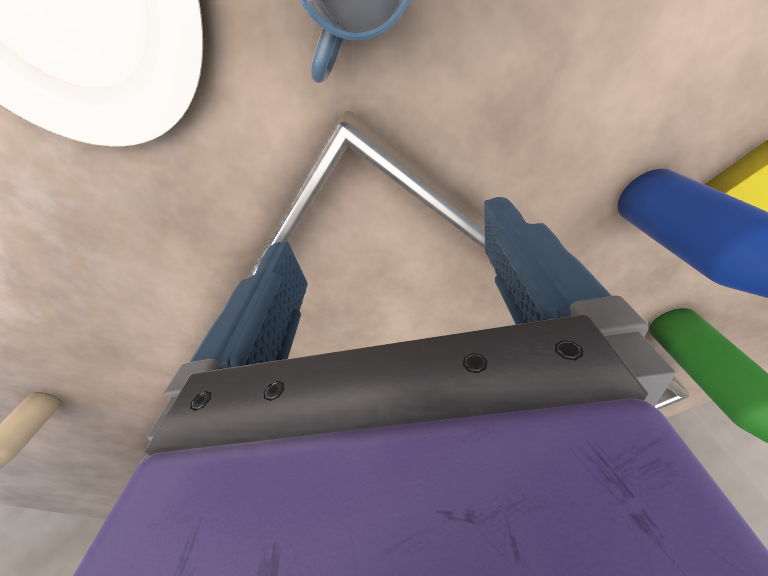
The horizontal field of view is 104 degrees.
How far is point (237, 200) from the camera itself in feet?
1.231

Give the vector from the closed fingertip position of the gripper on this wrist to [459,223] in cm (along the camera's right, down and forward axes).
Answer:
(8.1, -5.0, 18.0)

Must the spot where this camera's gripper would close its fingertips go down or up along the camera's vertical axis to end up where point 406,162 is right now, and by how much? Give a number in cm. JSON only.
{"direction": "up", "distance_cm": 11.1}

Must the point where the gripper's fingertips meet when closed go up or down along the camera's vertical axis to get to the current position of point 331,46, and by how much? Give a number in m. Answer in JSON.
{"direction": "up", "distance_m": 0.154}

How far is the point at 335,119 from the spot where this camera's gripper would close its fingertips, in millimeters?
237

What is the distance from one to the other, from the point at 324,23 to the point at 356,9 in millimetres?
92

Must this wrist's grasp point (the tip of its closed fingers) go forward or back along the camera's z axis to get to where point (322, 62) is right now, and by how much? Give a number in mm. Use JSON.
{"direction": "forward", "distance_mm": 71}

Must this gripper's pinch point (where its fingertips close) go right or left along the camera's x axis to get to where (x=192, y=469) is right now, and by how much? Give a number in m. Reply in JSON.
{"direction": "left", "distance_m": 0.037}

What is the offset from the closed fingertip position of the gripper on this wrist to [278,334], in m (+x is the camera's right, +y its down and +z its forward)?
(-0.045, 0.040, -0.028)

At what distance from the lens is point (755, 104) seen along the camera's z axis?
0.317 meters

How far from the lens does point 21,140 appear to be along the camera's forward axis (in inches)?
12.98

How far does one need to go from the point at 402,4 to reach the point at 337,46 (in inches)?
3.48

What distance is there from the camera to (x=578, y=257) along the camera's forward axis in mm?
435

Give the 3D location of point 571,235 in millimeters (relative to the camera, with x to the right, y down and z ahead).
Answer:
(256, -72, 412)

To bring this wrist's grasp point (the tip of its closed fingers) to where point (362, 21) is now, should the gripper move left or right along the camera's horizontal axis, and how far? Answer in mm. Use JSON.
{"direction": "left", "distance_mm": 21}

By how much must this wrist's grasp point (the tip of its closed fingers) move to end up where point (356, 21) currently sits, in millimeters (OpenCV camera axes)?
(-26, -215, 115)

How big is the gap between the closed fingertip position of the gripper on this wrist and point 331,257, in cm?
28.9

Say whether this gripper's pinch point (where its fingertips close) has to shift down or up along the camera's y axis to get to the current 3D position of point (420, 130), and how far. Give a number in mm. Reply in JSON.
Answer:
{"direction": "up", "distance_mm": 150}

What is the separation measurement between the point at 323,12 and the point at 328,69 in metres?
0.037

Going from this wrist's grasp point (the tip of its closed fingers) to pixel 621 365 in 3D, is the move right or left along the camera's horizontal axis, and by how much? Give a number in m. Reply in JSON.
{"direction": "right", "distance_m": 0.040}
